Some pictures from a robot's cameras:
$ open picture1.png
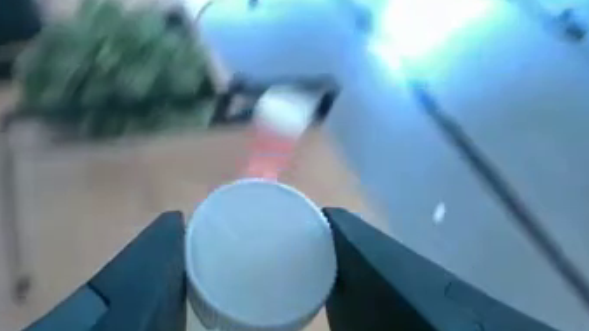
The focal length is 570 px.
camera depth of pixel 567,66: 2.69 m
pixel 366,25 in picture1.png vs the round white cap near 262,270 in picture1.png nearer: the round white cap near 262,270 in picture1.png
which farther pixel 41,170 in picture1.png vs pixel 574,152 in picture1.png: pixel 574,152 in picture1.png
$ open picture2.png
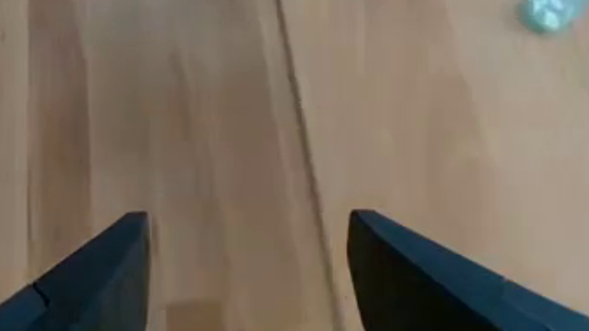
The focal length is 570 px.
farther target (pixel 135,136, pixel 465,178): pixel 135,136
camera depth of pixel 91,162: 0.38 m
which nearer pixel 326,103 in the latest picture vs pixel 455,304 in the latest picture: pixel 455,304 in the latest picture
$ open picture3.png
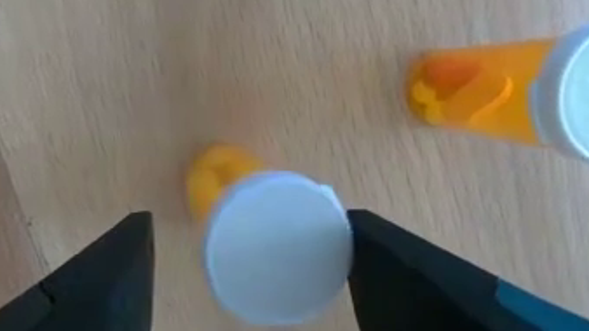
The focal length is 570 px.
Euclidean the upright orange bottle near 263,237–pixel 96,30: 0.08 m
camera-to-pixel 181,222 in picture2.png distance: 0.38 m
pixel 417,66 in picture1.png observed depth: 2.36 m
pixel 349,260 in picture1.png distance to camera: 0.09 m
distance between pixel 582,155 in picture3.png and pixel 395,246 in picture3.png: 0.04 m
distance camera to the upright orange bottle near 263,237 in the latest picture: 0.09 m
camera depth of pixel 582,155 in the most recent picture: 0.11 m
